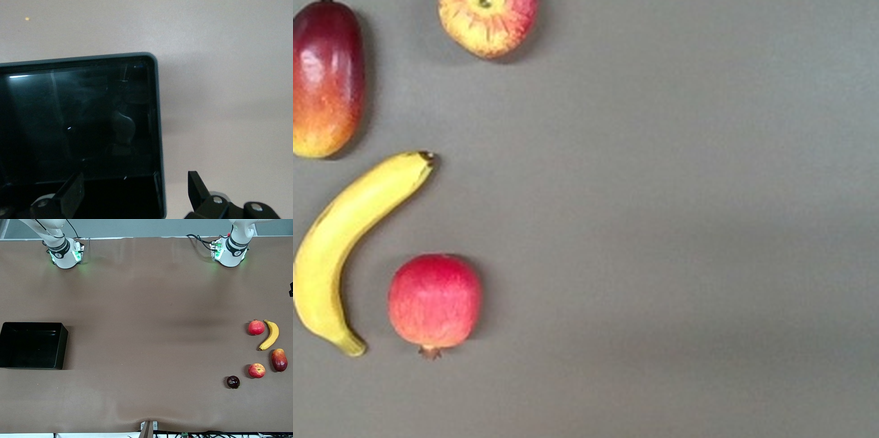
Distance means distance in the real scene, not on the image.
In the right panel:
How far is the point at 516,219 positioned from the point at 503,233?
0.054ft

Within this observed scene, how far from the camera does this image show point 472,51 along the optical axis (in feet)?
1.758

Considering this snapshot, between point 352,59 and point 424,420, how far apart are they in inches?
12.68

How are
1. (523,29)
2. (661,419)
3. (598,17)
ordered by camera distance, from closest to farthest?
(523,29)
(598,17)
(661,419)

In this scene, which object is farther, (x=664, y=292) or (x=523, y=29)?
(x=664, y=292)

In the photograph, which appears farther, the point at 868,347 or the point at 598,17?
the point at 868,347

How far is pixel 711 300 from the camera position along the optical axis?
24.42 inches

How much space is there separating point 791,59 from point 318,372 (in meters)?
0.489

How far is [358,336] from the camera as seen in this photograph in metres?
0.599

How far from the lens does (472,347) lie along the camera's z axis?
0.611 m

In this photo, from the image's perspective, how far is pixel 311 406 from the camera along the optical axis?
60.7 centimetres

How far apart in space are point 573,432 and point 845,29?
0.409m

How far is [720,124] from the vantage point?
60.4 centimetres

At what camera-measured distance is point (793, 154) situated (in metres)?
0.610

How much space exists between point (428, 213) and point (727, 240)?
0.848 feet

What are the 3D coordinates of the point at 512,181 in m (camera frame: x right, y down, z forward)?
(-0.064, -0.031, 0.598)

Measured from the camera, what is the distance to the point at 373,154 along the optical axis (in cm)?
58.8

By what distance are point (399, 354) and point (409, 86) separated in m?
0.236

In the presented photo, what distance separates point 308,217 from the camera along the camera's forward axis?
0.589 metres

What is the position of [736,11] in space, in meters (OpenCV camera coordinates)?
(0.118, -0.164, 0.595)

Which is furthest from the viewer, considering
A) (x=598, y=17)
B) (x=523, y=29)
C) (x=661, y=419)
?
(x=661, y=419)

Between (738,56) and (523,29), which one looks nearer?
(523,29)

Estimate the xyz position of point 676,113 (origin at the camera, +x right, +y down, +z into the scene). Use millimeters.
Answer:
(72, -86, 601)
